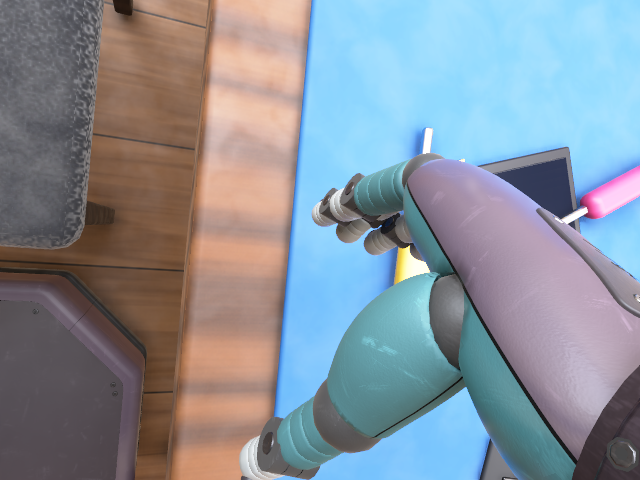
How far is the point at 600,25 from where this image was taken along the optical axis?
1.362 feet

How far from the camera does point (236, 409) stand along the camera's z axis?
312 millimetres

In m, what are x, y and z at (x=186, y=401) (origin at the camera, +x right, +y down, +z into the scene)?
(-0.093, 0.113, 0.300)

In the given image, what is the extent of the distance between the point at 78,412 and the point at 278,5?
0.689 metres

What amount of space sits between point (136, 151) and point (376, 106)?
2.490ft

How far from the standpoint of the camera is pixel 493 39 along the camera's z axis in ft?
1.217

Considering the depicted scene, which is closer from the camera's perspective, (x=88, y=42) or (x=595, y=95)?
(x=595, y=95)

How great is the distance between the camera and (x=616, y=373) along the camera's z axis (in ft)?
0.220

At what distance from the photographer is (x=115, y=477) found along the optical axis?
715mm

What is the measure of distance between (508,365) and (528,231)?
3.3cm

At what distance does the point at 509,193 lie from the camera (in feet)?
0.365

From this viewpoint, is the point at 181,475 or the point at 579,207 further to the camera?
the point at 579,207

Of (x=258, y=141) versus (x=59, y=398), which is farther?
(x=59, y=398)

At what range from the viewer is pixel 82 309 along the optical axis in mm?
711

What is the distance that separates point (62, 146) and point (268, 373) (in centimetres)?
33.2

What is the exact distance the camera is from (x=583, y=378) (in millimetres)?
68

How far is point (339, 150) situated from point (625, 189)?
0.286m

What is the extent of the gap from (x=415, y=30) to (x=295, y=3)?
9.9cm

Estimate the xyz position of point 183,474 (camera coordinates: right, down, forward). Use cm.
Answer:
(-9.6, 16.5, 30.1)

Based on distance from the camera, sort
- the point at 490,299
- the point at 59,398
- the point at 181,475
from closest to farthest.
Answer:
the point at 490,299
the point at 181,475
the point at 59,398

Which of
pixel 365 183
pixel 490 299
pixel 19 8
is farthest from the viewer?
pixel 19 8

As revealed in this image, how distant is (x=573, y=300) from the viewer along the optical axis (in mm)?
77

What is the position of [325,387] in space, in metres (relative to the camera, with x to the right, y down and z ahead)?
(0.002, 0.042, 0.123)
